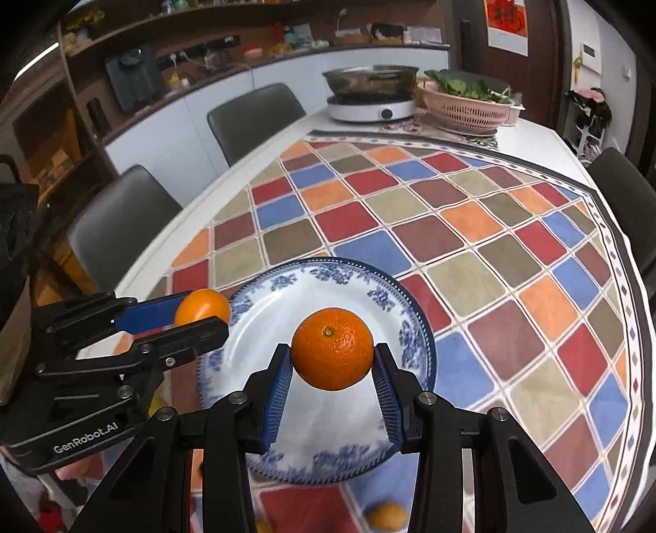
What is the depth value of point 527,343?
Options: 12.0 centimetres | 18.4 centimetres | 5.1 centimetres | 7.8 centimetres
18.4 centimetres
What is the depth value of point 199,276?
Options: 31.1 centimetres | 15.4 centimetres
31.1 centimetres
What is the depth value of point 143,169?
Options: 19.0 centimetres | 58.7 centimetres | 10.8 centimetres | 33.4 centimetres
58.7 centimetres
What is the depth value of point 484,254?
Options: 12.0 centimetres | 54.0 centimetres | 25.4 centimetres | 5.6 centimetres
25.4 centimetres
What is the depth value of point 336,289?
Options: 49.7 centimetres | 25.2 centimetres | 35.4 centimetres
25.2 centimetres
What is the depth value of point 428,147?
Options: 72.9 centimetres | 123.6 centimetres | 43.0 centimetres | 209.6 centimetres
43.0 centimetres
